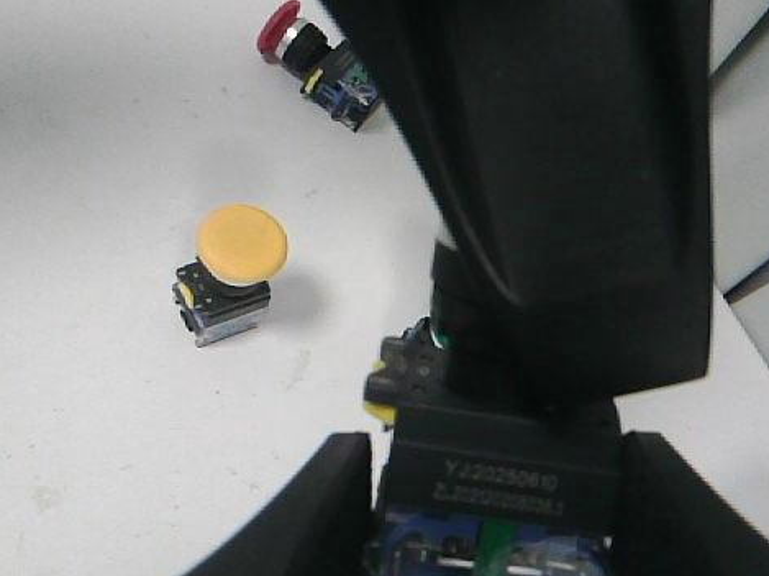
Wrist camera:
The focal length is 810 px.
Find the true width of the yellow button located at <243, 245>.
~1.5 inches
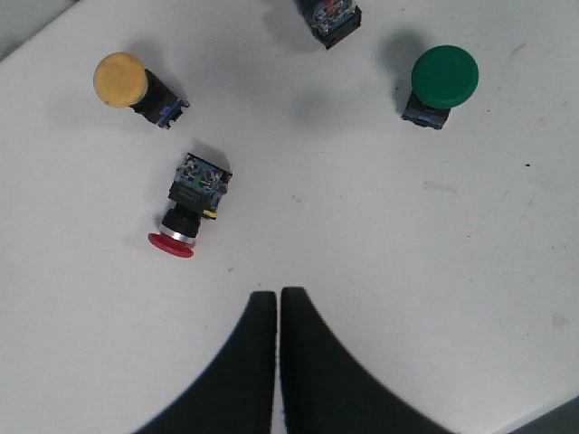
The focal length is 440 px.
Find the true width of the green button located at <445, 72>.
~1.5 inches
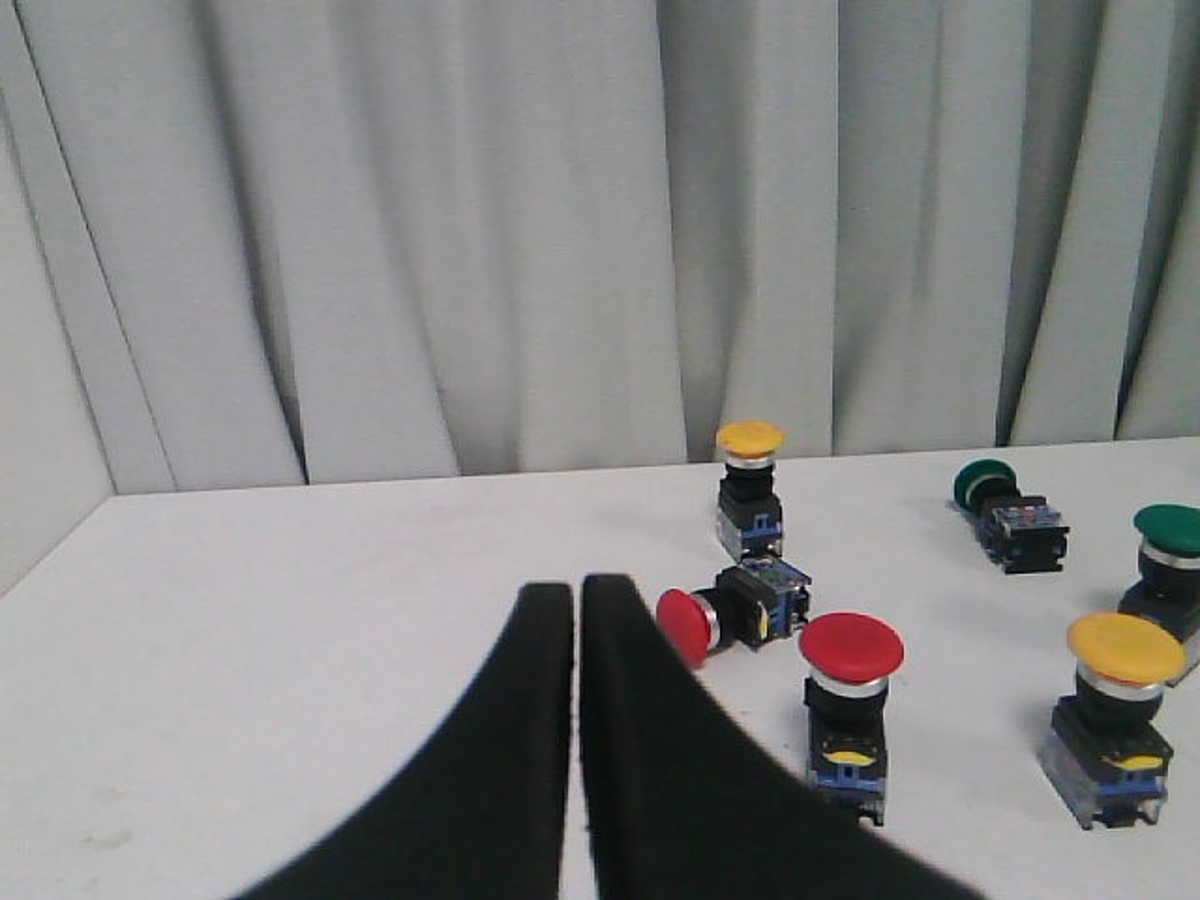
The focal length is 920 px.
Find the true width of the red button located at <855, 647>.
~1.4 inches
